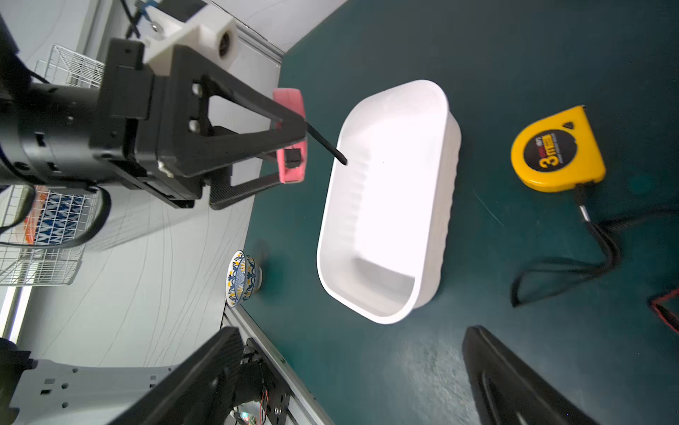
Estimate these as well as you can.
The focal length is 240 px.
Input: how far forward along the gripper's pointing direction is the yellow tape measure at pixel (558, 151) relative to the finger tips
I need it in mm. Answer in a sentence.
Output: In the pointing direction, the distance still to close between the jaws and the yellow tape measure at pixel (558, 151) is 134 millimeters.
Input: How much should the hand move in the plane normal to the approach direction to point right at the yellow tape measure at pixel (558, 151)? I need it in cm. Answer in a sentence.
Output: The gripper should go 17.3 centimeters to the right and 3.9 centimeters up.
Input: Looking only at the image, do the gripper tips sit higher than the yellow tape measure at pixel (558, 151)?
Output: No.
